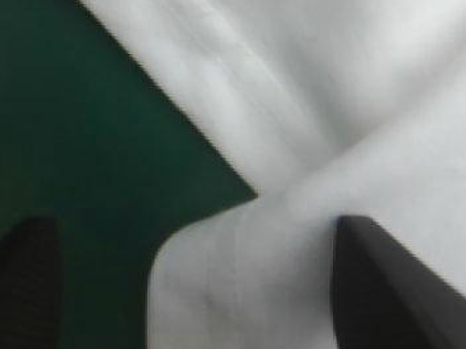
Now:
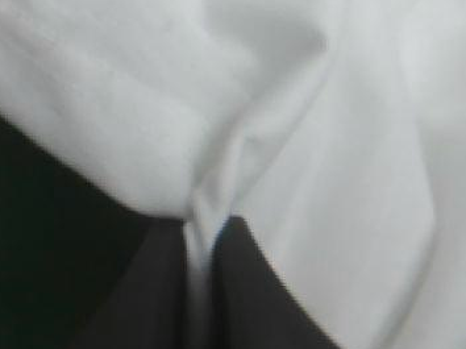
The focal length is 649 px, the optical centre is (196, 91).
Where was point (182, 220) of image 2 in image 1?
on the gripper
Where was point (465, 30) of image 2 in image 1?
out of view
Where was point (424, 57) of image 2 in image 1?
out of view
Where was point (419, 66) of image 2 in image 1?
out of view
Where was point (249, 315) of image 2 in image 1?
on the gripper
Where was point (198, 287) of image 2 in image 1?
on the gripper
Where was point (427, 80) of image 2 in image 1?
out of view
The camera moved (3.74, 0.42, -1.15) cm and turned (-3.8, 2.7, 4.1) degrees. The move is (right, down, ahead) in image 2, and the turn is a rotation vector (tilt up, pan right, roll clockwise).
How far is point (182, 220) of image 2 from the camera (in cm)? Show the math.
In image 1: it moves with the camera, so can't triangulate
Depth by eye ≈ 11.5 cm
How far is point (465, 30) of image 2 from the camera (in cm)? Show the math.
In image 1: out of view, so can't triangulate
Depth by eye ≈ 15.8 cm
